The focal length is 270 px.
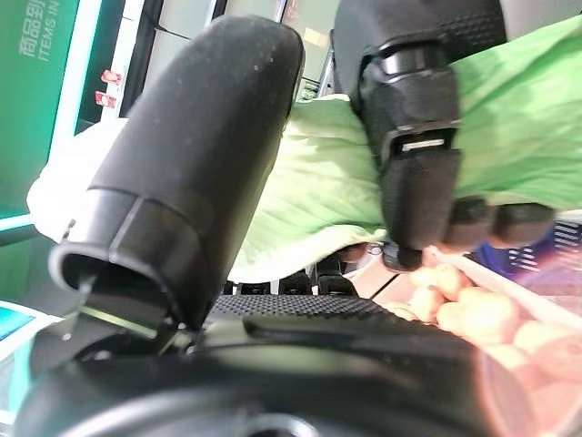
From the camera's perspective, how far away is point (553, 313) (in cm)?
31.0

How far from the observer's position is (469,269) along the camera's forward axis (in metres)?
0.47

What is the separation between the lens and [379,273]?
0.66 metres

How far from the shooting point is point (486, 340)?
15.17 inches

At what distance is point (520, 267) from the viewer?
1.886ft

